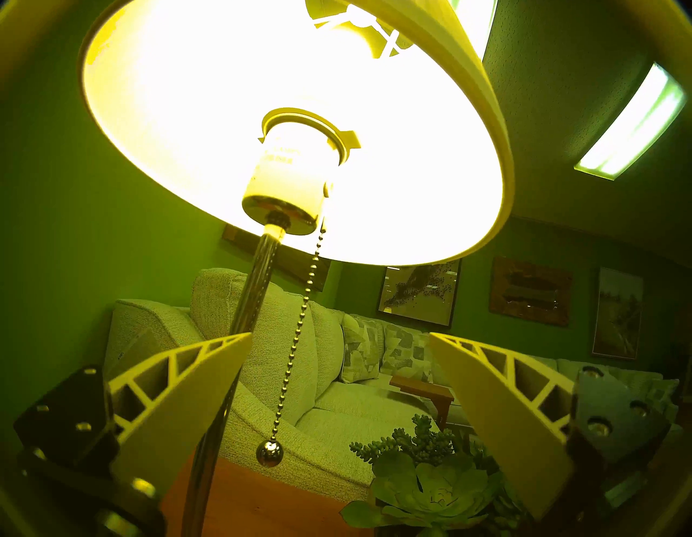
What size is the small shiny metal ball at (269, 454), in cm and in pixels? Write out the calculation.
Actual span ≈ 1.4 cm
Endpoints: (269, 439), (269, 467)
Span in pixels = 467 - 439 = 28 px
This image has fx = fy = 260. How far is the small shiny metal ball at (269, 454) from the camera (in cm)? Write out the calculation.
Distance from the camera = focal length × actual span / span in pixels = 260 × 1.4 / 28 = 13.0 cm
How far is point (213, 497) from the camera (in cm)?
29.3
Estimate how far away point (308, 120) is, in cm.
13.2
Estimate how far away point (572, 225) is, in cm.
249.8
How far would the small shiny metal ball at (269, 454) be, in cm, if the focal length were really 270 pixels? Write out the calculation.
Distance from the camera = focal length × actual span / span in pixels = 270 × 1.4 / 28 = 13.5 cm
